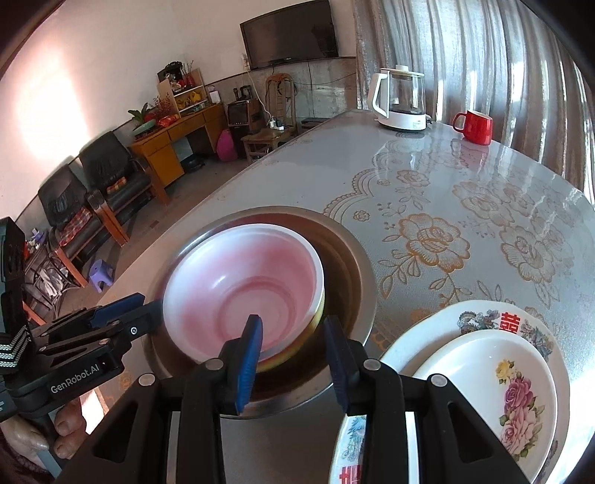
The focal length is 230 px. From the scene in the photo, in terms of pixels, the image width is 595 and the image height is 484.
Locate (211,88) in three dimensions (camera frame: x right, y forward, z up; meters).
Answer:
(-1.024, 2.150, 2.165)

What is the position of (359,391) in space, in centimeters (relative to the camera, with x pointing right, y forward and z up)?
(2.3, 6.8, -4.6)

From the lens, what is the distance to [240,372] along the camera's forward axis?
0.248 ft

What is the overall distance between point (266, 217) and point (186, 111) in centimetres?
297.9

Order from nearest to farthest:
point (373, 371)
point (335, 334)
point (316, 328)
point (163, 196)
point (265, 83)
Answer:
point (373, 371) < point (335, 334) < point (316, 328) < point (265, 83) < point (163, 196)

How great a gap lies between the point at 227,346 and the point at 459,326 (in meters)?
0.142

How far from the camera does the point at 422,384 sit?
0.067m

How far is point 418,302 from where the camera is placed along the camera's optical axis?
0.176m

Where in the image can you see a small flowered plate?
(498, 391)

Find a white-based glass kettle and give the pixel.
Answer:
(401,101)

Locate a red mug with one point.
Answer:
[473, 127]

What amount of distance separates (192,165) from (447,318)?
3.026m

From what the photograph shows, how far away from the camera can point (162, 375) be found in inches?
4.56

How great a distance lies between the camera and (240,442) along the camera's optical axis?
0.406 feet

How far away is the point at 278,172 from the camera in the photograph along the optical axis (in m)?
0.375

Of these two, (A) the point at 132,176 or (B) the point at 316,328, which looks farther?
(A) the point at 132,176

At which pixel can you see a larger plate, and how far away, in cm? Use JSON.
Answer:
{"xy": [483, 316], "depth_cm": 11.5}

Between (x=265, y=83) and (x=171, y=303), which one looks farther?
(x=265, y=83)

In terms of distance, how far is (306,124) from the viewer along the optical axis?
1.715 meters

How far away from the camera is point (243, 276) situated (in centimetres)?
19.8

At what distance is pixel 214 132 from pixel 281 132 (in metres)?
1.100
